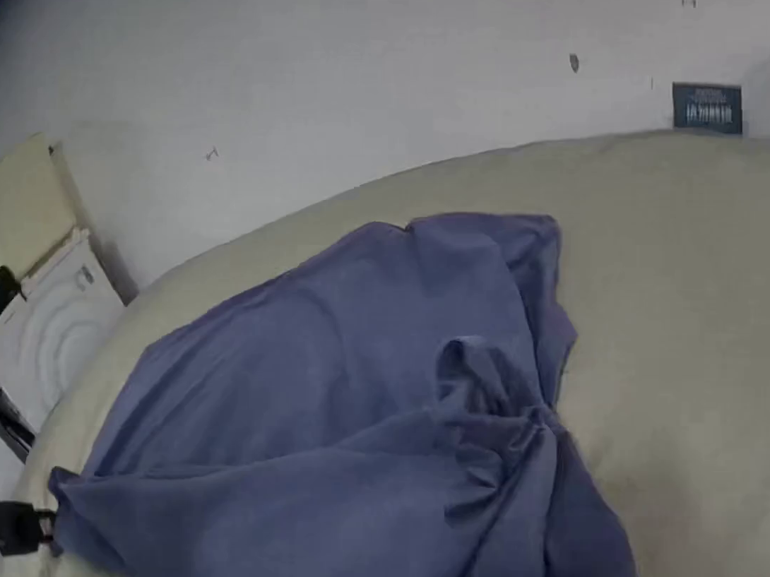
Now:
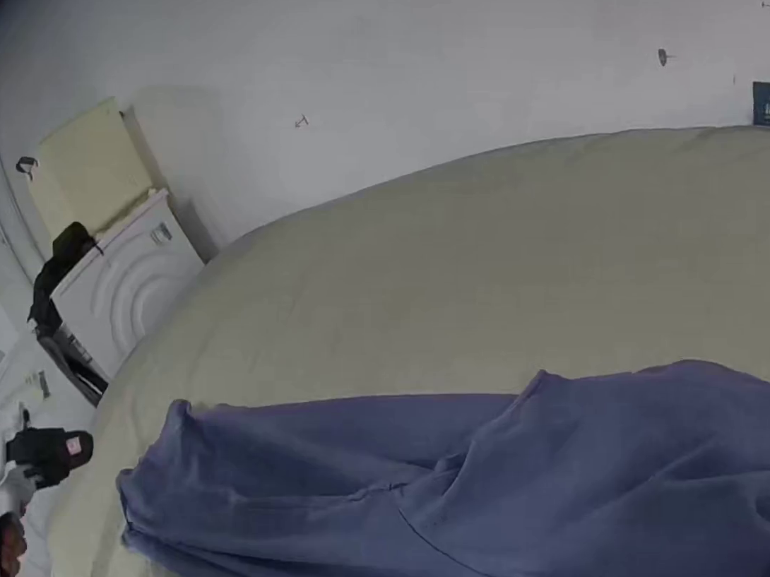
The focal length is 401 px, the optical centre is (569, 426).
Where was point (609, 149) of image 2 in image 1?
[510, 163]
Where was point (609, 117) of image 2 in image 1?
[519, 131]
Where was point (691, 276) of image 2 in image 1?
[559, 299]
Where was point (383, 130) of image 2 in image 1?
[289, 159]
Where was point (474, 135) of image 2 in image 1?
[379, 159]
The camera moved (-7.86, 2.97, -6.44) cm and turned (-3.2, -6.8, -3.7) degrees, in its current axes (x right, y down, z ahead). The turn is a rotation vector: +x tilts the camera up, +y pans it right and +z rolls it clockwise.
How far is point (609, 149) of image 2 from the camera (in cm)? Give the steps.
In image 1: (510, 163)
Lens distortion: too large to triangulate
Depth by eye: about 64.7 cm
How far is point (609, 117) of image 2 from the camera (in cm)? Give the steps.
In image 1: (519, 131)
Lens distortion: too large to triangulate
Depth by eye: about 78.2 cm
